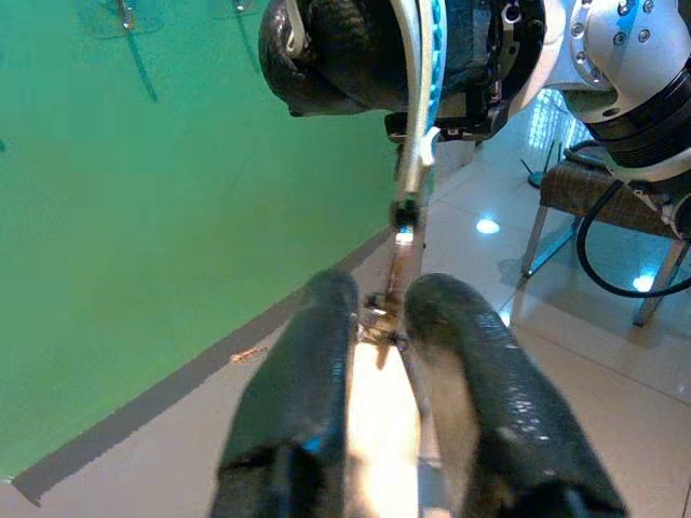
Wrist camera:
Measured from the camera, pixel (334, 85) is 0.090m away.
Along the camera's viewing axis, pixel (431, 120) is 0.075m out.
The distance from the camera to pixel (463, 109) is 0.136m.
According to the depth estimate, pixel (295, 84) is 0.093m from the camera.
